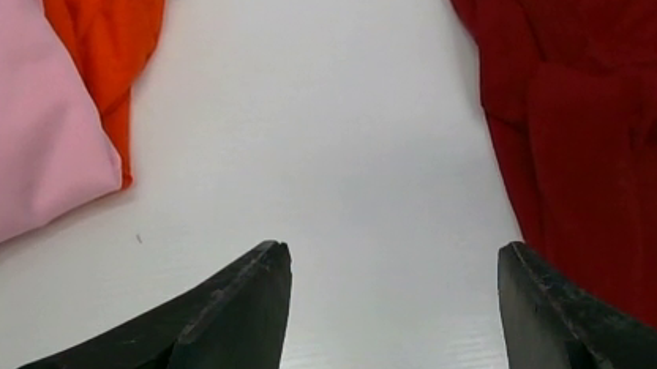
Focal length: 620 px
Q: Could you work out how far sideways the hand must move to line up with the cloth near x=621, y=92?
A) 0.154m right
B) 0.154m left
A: A) 0.154m right
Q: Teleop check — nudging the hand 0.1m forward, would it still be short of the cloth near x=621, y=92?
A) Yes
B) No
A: A) Yes
